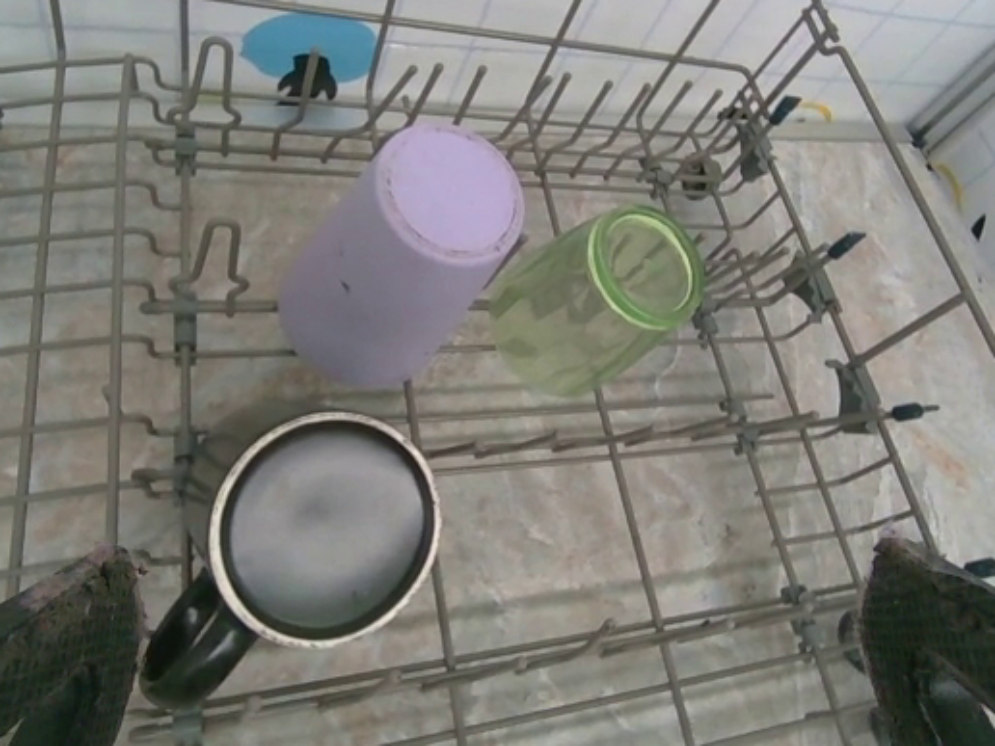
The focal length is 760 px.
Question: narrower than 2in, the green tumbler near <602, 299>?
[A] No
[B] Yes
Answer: [A] No

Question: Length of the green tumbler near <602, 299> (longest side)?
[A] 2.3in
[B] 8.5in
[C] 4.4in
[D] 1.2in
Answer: [C] 4.4in

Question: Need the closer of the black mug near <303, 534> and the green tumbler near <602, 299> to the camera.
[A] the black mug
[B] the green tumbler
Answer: [A] the black mug

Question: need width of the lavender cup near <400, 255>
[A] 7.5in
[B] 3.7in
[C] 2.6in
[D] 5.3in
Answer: [C] 2.6in

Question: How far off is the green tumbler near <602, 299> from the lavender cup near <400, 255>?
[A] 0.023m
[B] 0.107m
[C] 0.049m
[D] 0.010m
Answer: [B] 0.107m

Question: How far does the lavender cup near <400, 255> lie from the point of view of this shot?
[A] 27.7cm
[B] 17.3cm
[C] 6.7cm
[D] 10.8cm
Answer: [A] 27.7cm

